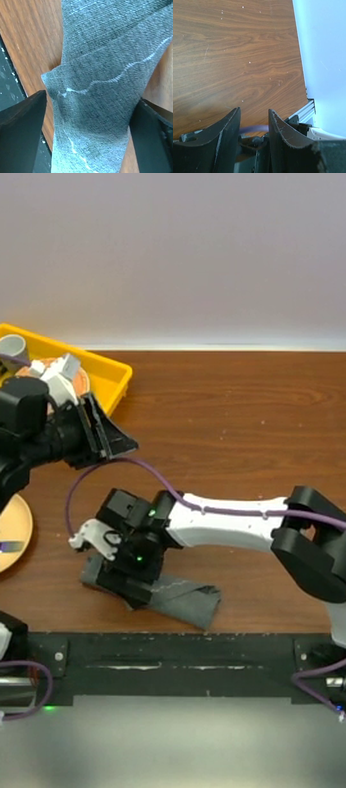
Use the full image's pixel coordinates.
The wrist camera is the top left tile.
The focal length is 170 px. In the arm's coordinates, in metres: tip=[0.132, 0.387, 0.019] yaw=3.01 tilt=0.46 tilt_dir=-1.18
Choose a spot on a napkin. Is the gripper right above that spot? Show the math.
Napkin: pixel (118, 31)
Spot straight below the gripper: (85, 93)
Offset right in the image ≈ 0.025 m
Offset up in the image ≈ 0.059 m
Image right, in the arm's axes = (cos(yaw), sin(yaw)) = (cos(3.01), sin(3.01)) = (-0.991, 0.131)
Image up, in the arm's axes = (-sin(yaw), cos(yaw)) = (-0.131, -0.991)
Move = offset right · image right + offset up · image up = 0.025 · (-0.991, 0.131) + 0.059 · (-0.131, -0.991) = (-0.033, -0.055) m
Target = tip + move = (0.132, 0.387) + (-0.033, -0.055) = (0.099, 0.332) m
Length of the move = √((-0.033)² + (-0.055)²) = 0.064 m
Lined up (within 0.02 m)? 0.064 ≥ 0.02, so no
